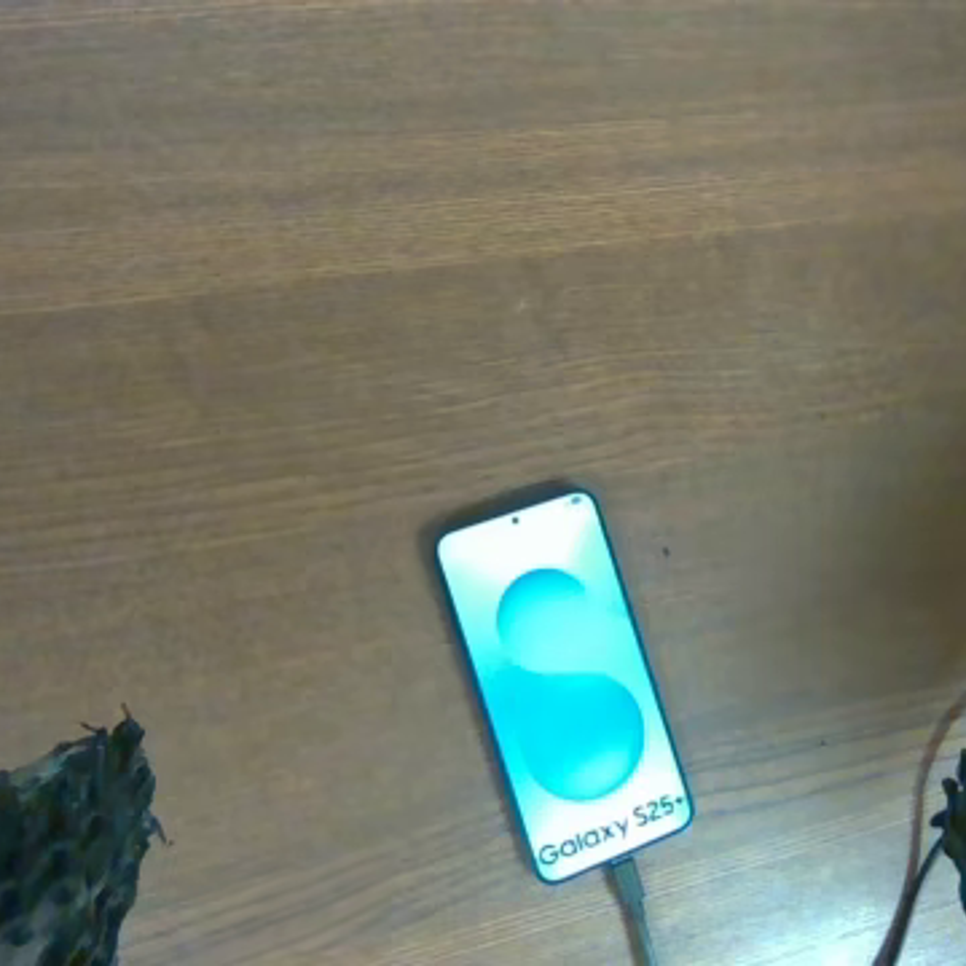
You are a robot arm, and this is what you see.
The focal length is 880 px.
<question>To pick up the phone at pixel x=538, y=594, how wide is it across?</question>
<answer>7.4 cm.</answer>
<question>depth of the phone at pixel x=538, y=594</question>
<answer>37.5 cm.</answer>
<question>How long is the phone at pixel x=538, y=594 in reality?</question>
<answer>15.7 cm.</answer>
